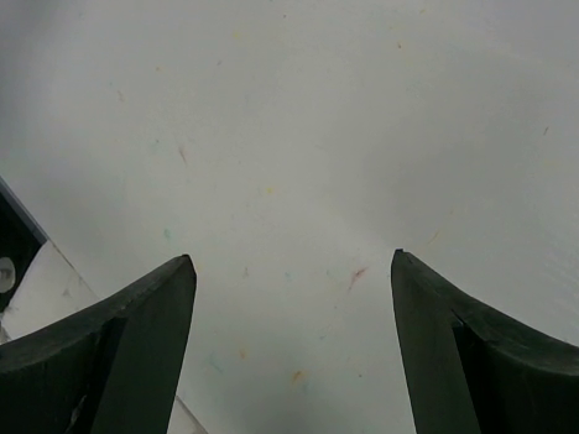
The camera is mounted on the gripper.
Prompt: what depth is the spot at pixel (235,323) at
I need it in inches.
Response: 11.7 inches

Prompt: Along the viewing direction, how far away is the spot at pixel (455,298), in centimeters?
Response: 10.4 centimeters

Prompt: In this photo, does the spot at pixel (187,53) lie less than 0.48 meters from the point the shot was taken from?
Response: Yes

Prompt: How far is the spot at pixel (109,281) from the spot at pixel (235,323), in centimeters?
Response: 11.5 centimeters

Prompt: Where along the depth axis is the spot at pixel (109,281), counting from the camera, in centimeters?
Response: 35.6 centimeters

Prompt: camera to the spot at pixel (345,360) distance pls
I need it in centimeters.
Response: 25.8 centimeters

